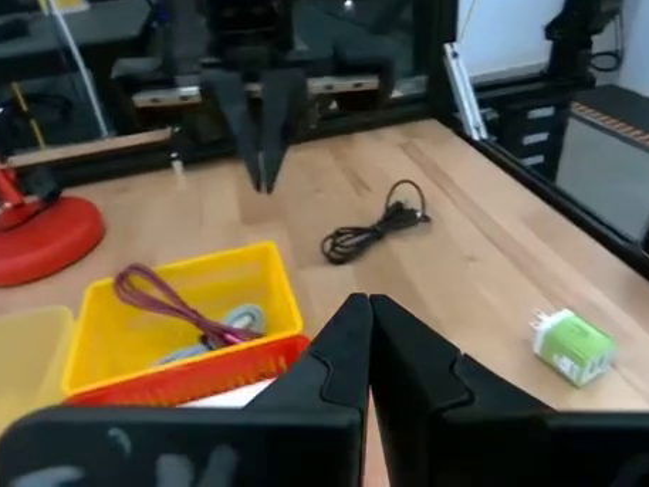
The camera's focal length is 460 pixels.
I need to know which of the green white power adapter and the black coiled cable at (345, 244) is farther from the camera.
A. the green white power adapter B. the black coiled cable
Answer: B. the black coiled cable
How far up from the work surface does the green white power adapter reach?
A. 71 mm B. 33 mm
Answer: B. 33 mm
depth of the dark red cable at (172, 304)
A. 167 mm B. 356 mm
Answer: B. 356 mm
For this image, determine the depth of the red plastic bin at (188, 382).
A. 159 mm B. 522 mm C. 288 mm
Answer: C. 288 mm
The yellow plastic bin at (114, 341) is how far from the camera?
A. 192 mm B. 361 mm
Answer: B. 361 mm
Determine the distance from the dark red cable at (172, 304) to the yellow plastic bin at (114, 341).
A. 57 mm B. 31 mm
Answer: A. 57 mm
